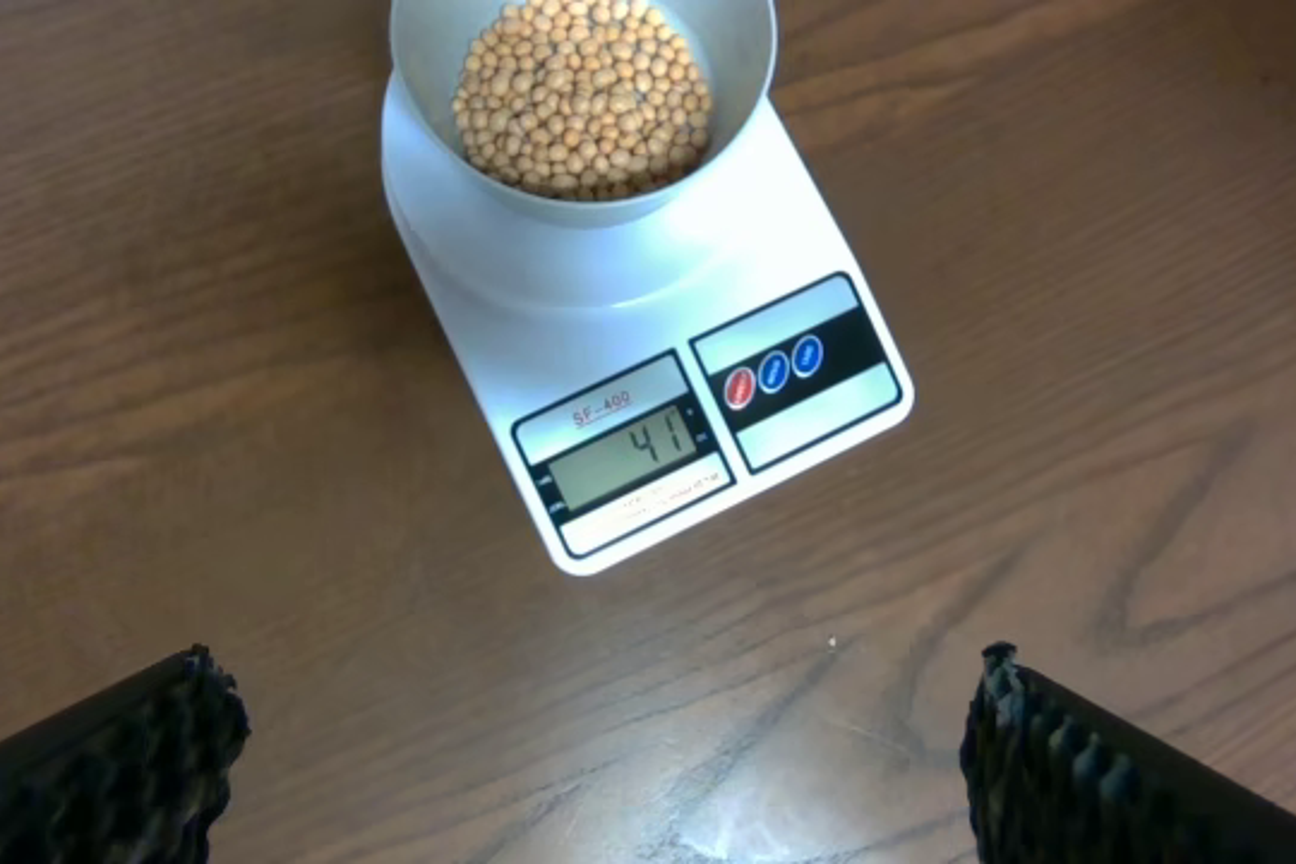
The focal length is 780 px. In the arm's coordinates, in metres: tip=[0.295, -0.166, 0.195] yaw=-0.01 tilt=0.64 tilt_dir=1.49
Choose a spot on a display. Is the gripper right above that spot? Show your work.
Display: at (646, 445)
Spot straight below the gripper: (577, 620)
Error right in the picture ≈ 0.024 m
Error up in the picture ≈ 0.063 m
Picture right, in the arm's axes = (cos(yaw), sin(yaw)) = (cos(-0.01), sin(-0.01)) = (1.000, -0.010)
Picture up, in the arm's axes = (-sin(yaw), cos(yaw)) = (0.010, 1.000)
Move = error right · picture right + error up · picture up = 0.024 · (1.000, -0.010) + 0.063 · (0.010, 1.000) = (0.025, 0.063) m
Goal = tip + move = (0.295, -0.166) + (0.025, 0.063) = (0.320, -0.103) m
Distance to move = √(0.025² + 0.063²) = 0.068 m
Lined up (within 0.02 m)? 0.068 ≥ 0.02, so no
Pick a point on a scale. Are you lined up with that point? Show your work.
Scale: at (675, 346)
Spot straight below the gripper: (577, 620)
Error right in the picture ≈ 0.035 m
Error up in the picture ≈ 0.099 m
Picture right, in the arm's axes = (cos(yaw), sin(yaw)) = (cos(-0.01), sin(-0.01)) = (1.000, -0.010)
Picture up, in the arm's axes = (-sin(yaw), cos(yaw)) = (0.010, 1.000)
Move = error right · picture right + error up · picture up = 0.035 · (1.000, -0.010) + 0.099 · (0.010, 1.000) = (0.036, 0.099) m
Goal = tip + move = (0.295, -0.166) + (0.036, 0.099) = (0.331, -0.067) m
Distance to move = √(0.036² + 0.099²) = 0.105 m
Lined up (within 0.02 m)? 0.105 ≥ 0.02, so no
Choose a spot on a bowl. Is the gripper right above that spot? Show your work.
Bowl: at (435, 56)
Spot straight below the gripper: (577, 620)
Error right in the picture ≈ -0.050 m
Error up in the picture ≈ 0.184 m
Picture right, in the arm's axes = (cos(yaw), sin(yaw)) = (cos(-0.01), sin(-0.01)) = (1.000, -0.010)
Picture up, in the arm's axes = (-sin(yaw), cos(yaw)) = (0.010, 1.000)
Move = error right · picture right + error up · picture up = -0.050 · (1.000, -0.010) + 0.184 · (0.010, 1.000) = (-0.048, 0.184) m
Goal = tip + move = (0.295, -0.166) + (-0.048, 0.184) = (0.247, 0.018) m
Distance to move = √((-0.048)² + 0.184²) = 0.190 m
Lined up (within 0.02 m)? 0.190 ≥ 0.02, so no
